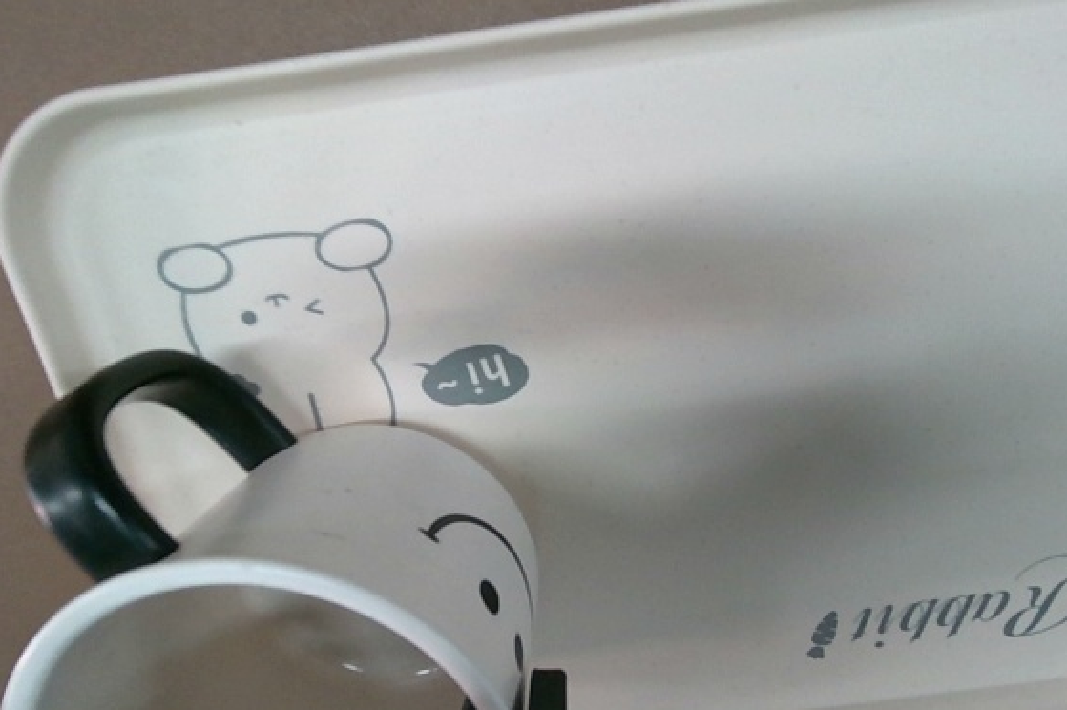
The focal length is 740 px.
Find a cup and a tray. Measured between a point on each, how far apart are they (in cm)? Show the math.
Cup: at (317, 626), depth ≈ 21.5 cm
Tray: at (779, 281), depth ≈ 19.2 cm
Difference across the image ≈ 16.0 cm
Depth difference = 21.5 - 19.2 = 2.3 cm
Distance = √(difference across the image² + depth difference²) = √(16.0² + 2.3²) = 16.2 cm
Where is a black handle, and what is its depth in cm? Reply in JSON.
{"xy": [84, 501], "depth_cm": 12.8}
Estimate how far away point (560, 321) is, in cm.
19.4
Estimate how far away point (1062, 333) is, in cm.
19.8
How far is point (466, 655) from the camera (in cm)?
12.8
